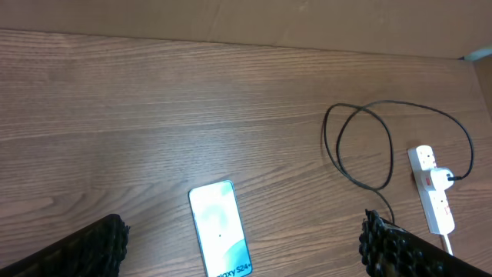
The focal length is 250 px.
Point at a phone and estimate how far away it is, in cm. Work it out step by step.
Pixel: (212, 197)
Edges: (197, 236), (242, 226)
Size in pixels = sqrt((242 - 197)**2 + (236 - 226)**2) = 46 px
Physical size ~ 7.4 cm
Distance from the camera = focal length * physical size / size in pixels = 250 * 7.4 / 46 = 40.2 cm
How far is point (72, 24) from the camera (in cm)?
38.2
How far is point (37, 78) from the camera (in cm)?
37.0
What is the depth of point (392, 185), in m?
0.576
